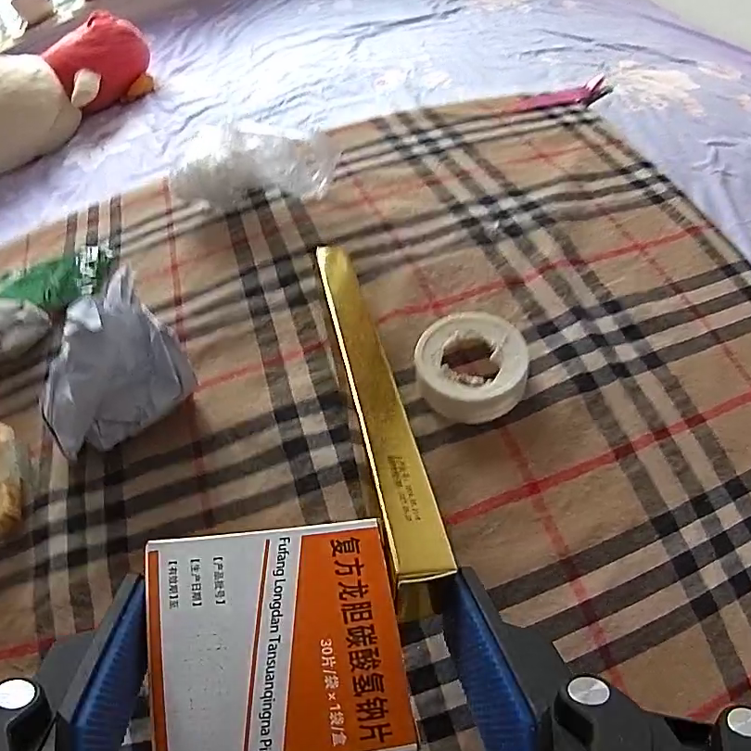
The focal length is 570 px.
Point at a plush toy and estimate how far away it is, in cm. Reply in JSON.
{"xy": [108, 45], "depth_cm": 95.0}
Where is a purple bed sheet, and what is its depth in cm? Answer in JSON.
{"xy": [503, 42], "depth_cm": 90.9}
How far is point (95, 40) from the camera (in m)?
0.939
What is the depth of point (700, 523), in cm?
14.5
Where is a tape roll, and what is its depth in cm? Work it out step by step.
Position in the image: (468, 356)
Edges: (415, 368), (528, 368)
Span in the image = 528 - 415 = 113 px
Physical span ≈ 3.8 cm
Depth = focal length * physical span / span in the image = 570 * 3.8 / 113 = 19.2 cm
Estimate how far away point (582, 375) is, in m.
0.184
